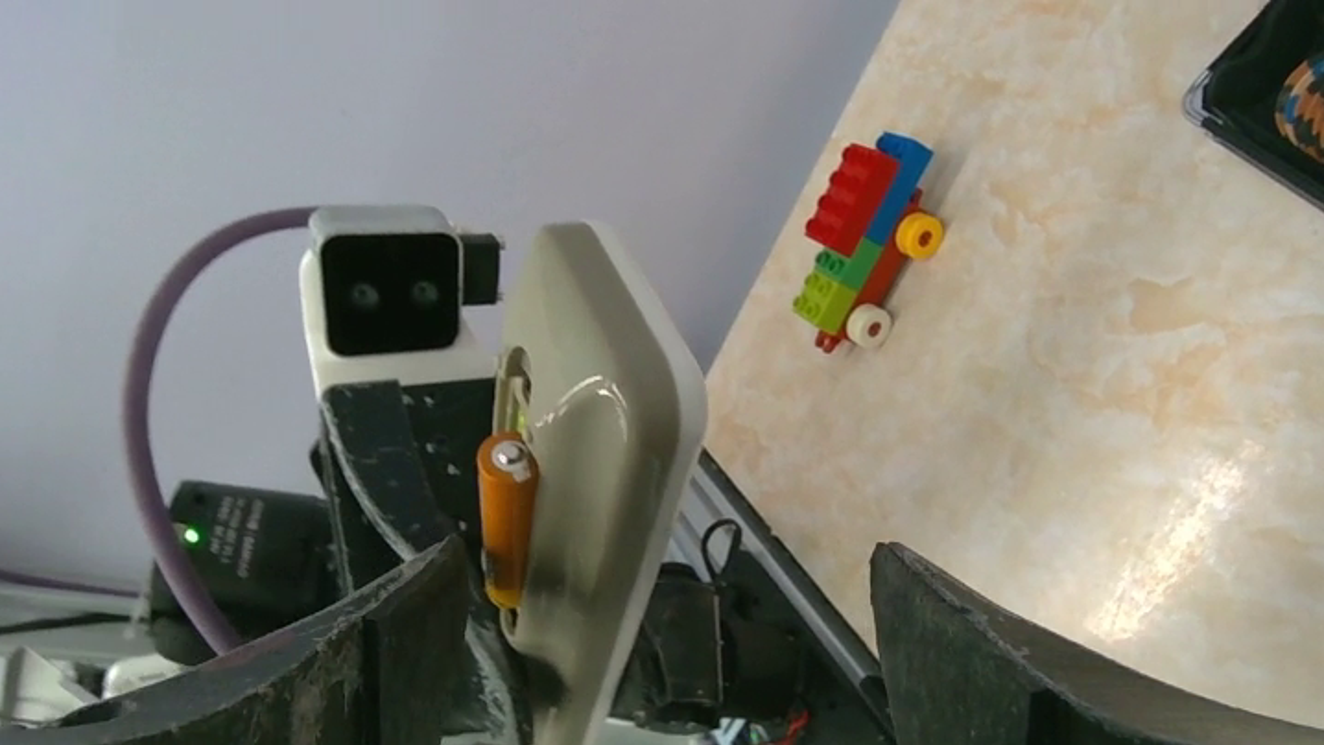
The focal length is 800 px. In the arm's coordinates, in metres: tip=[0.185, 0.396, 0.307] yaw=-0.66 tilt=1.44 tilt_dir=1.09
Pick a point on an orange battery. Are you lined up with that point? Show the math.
Orange battery: at (508, 465)
Spot straight below the gripper: (668, 557)
Gap right in the picture ≈ 0.008 m (measured in the arm's xy plane; from this camera angle, the point appears left of the landing spot)
Gap up in the picture ≈ 0.005 m
Picture right, in the arm's axes = (cos(yaw), sin(yaw)) = (cos(-0.66), sin(-0.66)) = (0.790, -0.613)
Picture up, in the arm's axes = (-sin(yaw), cos(yaw)) = (0.613, 0.790)
Move = gap right × picture right + gap up × picture up = 0.008 × (0.790, -0.613) + 0.005 × (0.613, 0.790) = (0.009, -0.001) m
New position = tip + move = (0.185, 0.396) + (0.009, -0.001) = (0.194, 0.395) m
Length of the move = √(0.009² + (-0.001)²) = 0.009 m
Lined up (within 0.02 m)? 0.009 < 0.02, so yes
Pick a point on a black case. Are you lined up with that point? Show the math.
Black case: at (1278, 47)
Spot straight below the gripper: (668, 557)
Gap right in the picture ≈ 0.090 m
Gap up in the picture ≈ 0.251 m
Picture right, in the arm's axes = (cos(yaw), sin(yaw)) = (cos(-0.66), sin(-0.66)) = (0.790, -0.613)
Picture up, in the arm's axes = (-sin(yaw), cos(yaw)) = (0.613, 0.790)
Move = gap right × picture right + gap up × picture up = 0.090 × (0.790, -0.613) + 0.251 × (0.613, 0.790) = (0.225, 0.143) m
New position = tip + move = (0.185, 0.396) + (0.225, 0.143) = (0.410, 0.539) m
Length of the move = √(0.225² + 0.143²) = 0.267 m
Lined up (within 0.02 m)? 0.267 ≥ 0.02, so no
